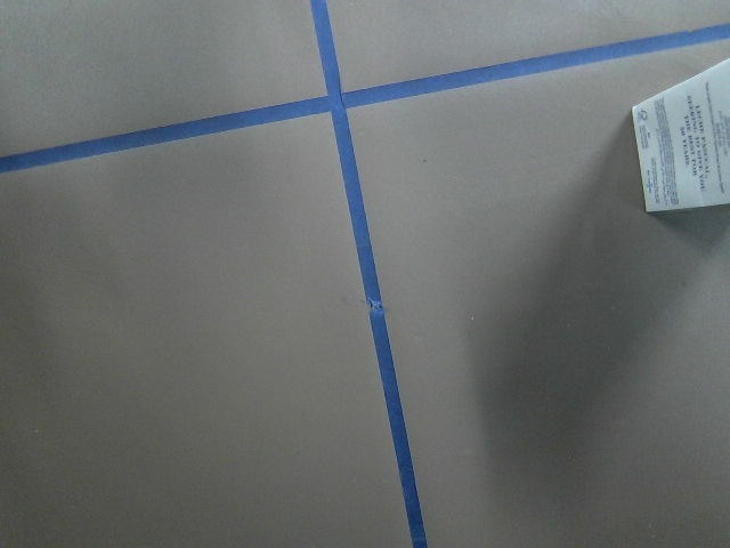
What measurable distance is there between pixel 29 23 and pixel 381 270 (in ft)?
0.889

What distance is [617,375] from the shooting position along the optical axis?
0.358 meters

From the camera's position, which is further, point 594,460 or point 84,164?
point 594,460

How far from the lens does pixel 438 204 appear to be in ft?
1.135

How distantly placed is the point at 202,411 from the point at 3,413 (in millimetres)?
131

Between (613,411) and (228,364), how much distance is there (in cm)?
26.0

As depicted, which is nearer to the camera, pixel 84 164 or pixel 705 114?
pixel 705 114

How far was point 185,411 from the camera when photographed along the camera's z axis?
0.352 m

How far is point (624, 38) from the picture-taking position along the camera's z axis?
0.340 meters

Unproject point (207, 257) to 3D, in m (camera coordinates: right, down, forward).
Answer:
(-0.103, -0.013, 0.345)

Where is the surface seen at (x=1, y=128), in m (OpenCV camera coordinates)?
(-0.231, -0.094, 0.335)

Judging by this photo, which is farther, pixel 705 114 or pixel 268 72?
pixel 268 72

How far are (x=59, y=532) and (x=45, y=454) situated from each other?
0.055m

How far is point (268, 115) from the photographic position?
0.339 metres

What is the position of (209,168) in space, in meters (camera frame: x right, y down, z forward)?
(-0.100, -0.070, 0.340)

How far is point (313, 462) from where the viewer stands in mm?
357

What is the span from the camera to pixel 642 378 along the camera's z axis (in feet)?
1.175

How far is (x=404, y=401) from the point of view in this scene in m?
0.356

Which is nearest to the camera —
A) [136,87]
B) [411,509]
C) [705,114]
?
[705,114]

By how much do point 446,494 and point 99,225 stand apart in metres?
0.291

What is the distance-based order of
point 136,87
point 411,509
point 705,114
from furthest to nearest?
1. point 411,509
2. point 136,87
3. point 705,114

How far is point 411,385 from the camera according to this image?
0.355 metres

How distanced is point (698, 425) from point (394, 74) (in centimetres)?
31.2
